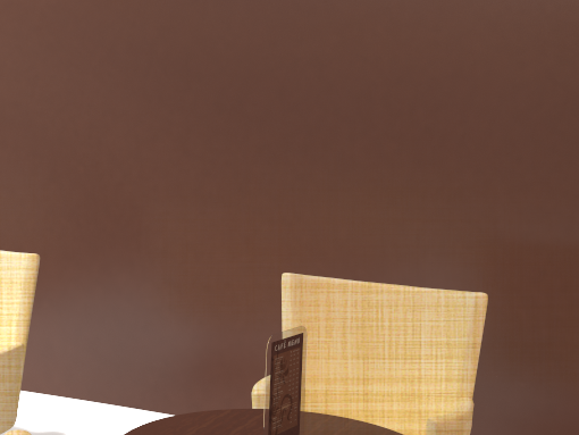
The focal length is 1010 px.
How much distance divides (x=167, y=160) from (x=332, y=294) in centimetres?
152

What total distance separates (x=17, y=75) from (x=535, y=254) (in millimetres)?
2737

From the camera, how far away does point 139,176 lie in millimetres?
4940

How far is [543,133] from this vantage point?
4090mm

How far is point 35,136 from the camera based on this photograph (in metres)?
5.12

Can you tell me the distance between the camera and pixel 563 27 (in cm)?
402

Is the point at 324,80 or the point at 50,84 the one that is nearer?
the point at 324,80

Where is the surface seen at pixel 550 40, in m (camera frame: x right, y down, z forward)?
(1.03, -0.71, 4.05)

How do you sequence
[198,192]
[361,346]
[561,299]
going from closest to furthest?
[361,346]
[561,299]
[198,192]

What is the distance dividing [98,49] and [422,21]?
166 cm

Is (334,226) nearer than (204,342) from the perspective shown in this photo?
Yes

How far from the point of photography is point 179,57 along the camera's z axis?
4.82 metres

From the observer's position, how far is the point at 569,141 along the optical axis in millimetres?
4037

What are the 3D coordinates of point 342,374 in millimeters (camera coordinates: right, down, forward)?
(188, 564, 3675)

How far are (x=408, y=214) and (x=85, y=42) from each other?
6.09ft

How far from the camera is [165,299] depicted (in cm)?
494

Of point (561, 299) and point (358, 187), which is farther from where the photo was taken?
point (358, 187)

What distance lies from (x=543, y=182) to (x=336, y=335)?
1.11 meters

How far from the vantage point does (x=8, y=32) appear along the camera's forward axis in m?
5.12

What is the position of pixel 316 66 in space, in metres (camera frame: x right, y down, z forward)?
(0.12, -0.68, 4.55)

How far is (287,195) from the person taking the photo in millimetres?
4651

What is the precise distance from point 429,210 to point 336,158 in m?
0.49

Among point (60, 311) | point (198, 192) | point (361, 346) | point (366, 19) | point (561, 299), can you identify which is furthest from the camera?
point (60, 311)
